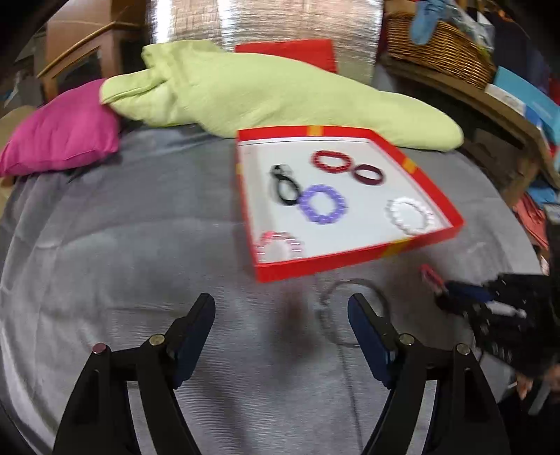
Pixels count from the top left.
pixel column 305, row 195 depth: 25 cm.
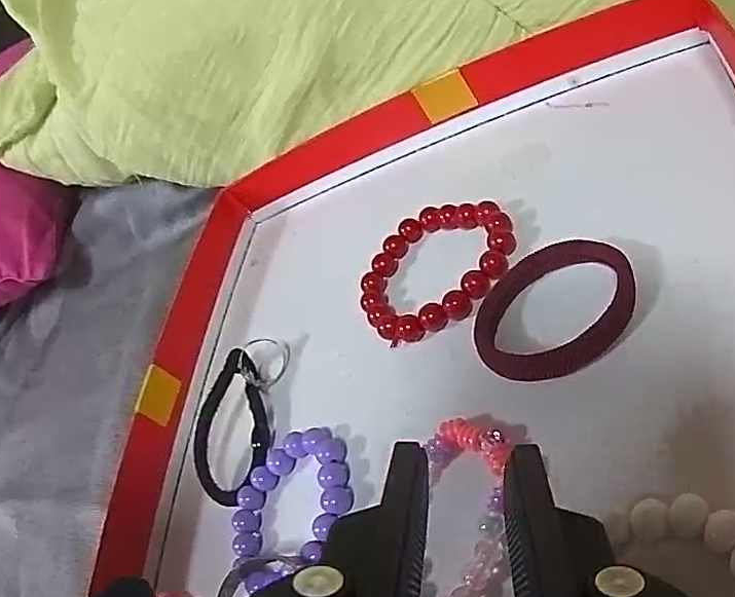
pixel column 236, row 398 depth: 27 cm.
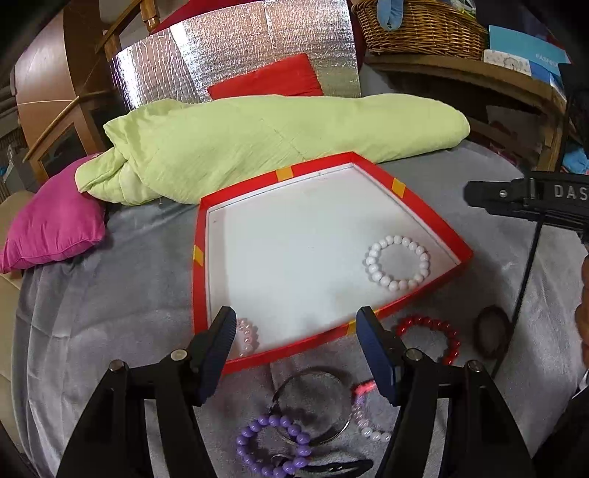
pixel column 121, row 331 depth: 22 cm.
